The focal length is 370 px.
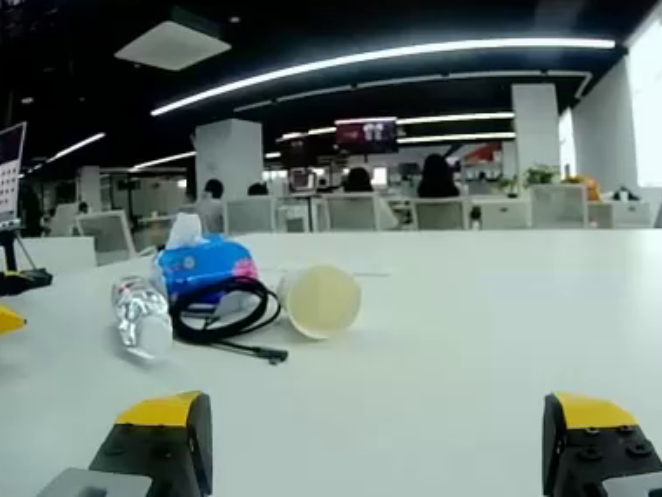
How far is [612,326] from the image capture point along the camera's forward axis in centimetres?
28.5

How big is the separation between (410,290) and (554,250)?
43.1cm

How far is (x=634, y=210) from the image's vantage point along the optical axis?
6.058 feet

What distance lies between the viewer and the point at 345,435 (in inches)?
7.91

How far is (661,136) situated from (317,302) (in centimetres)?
384.8

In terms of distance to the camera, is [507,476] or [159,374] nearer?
[507,476]

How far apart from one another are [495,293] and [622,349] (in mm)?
219

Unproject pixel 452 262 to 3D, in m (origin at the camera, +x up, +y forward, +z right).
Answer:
(-0.028, 0.683, 0.232)

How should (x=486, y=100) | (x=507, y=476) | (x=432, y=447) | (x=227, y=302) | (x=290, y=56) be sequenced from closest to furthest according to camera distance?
(x=507, y=476) < (x=432, y=447) < (x=227, y=302) < (x=290, y=56) < (x=486, y=100)

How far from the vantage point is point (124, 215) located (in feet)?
7.570

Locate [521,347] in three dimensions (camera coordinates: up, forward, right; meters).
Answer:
(-0.089, 0.284, 0.165)

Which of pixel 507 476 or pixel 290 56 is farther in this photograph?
pixel 290 56

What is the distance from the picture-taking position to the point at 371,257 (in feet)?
2.610

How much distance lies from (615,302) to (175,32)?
12.163 feet

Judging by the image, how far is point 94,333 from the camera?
0.378 meters

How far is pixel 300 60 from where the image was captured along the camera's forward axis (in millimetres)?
4092

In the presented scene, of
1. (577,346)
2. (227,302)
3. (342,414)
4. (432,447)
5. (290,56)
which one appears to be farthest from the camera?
(290,56)

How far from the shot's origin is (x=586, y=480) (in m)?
0.051

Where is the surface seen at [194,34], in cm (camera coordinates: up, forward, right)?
(200.9, 291.9, -135.2)

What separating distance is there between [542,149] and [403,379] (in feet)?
17.172

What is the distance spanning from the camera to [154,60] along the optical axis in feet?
10.999

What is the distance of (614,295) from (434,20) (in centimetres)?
374.5
